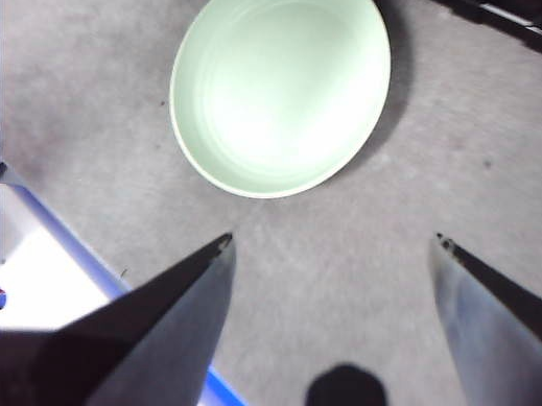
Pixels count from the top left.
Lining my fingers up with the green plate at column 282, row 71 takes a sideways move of 5 cm to the left.
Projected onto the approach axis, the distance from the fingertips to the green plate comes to 29 cm.
